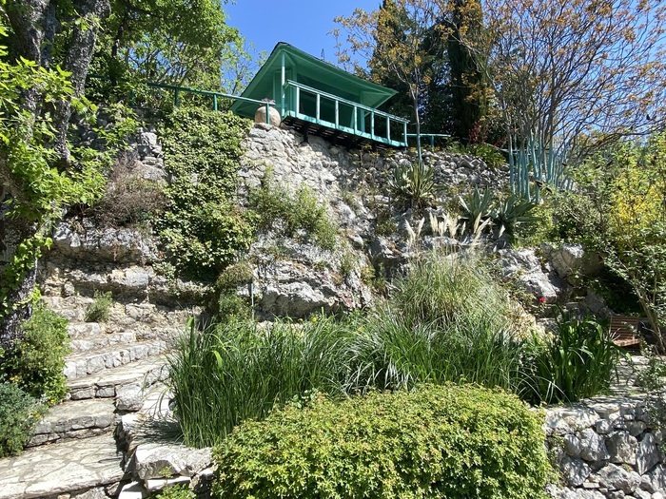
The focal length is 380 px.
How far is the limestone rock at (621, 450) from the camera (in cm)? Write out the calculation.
Edge pixels: (621, 430), (621, 463)
Actual size ≈ 27.7 cm
Apparent size = 463 − 430 = 33 px
Depth = focal length × actual size ÷ apparent size = 380 × 27.7 ÷ 33 = 319.0 cm
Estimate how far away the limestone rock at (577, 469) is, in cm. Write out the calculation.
Edge pixels: (560, 470), (590, 470)
Actual size ≈ 24.1 cm
Apparent size = 590 − 560 = 30 px
Depth = focal length × actual size ÷ apparent size = 380 × 24.1 ÷ 30 = 305.3 cm
